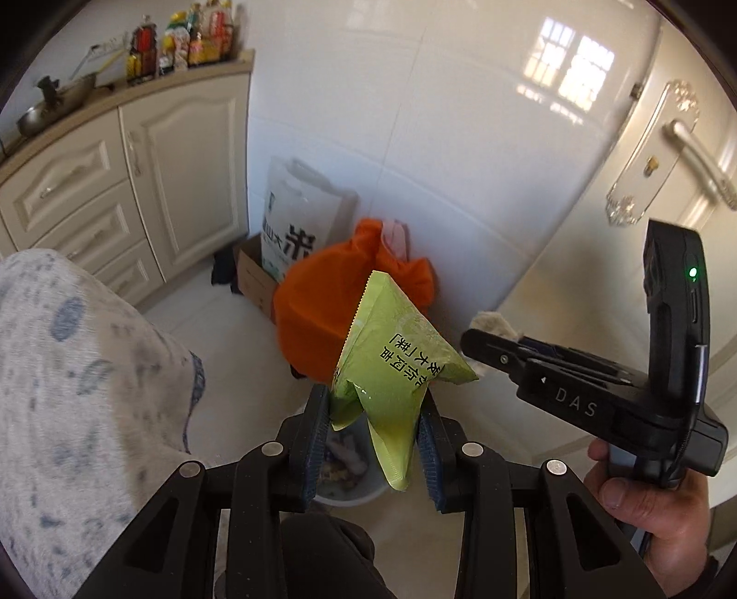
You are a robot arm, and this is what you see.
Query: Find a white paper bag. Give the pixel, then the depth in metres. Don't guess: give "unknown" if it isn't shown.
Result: [295, 221], 0.655 m
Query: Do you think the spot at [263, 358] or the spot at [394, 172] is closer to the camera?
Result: spot at [394, 172]
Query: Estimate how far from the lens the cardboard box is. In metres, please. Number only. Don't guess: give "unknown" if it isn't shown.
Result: 0.856
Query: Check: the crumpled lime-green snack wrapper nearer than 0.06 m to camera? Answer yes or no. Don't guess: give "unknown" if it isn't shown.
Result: No
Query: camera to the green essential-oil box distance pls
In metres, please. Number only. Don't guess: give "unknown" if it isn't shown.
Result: unknown
